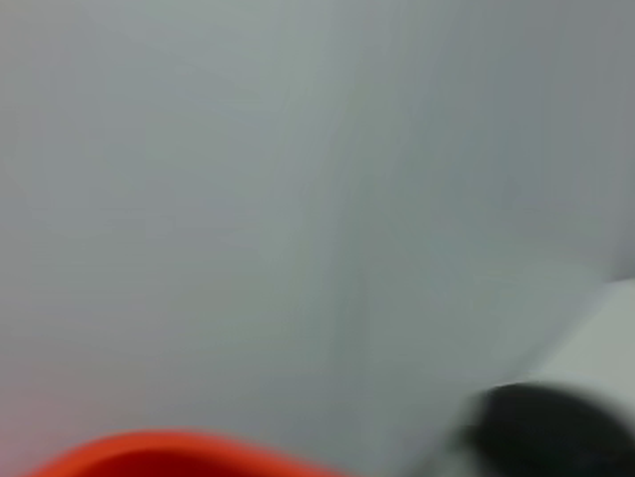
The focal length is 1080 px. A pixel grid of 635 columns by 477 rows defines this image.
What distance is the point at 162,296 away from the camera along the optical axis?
13.32 inches

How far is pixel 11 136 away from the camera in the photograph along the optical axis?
0.882ft

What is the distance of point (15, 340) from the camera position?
0.290 meters

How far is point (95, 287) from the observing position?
0.311 meters

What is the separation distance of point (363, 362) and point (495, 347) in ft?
0.497

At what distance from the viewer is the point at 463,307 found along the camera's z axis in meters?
0.548

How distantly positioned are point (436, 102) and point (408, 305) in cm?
9.4

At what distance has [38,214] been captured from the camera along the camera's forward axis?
284mm

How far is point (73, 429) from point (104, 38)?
0.117 m

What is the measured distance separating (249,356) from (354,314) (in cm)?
7.2

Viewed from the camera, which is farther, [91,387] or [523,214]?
[523,214]

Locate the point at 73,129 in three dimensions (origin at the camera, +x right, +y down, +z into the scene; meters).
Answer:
(-0.065, -0.029, 0.286)

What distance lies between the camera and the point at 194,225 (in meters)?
0.342

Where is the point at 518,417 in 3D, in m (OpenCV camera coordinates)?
(0.082, 0.073, 0.447)

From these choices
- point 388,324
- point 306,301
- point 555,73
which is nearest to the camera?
point 306,301

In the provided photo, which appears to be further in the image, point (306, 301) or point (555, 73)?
point (555, 73)

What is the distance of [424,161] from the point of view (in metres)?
0.463

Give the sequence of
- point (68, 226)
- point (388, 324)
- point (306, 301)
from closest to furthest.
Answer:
point (68, 226)
point (306, 301)
point (388, 324)

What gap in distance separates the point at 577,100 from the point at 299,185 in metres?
0.256

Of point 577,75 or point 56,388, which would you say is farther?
point 577,75

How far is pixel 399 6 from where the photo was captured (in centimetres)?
40.8

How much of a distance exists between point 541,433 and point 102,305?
0.203 m

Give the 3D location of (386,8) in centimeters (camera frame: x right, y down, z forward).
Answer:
(2.5, -8.3, 40.1)
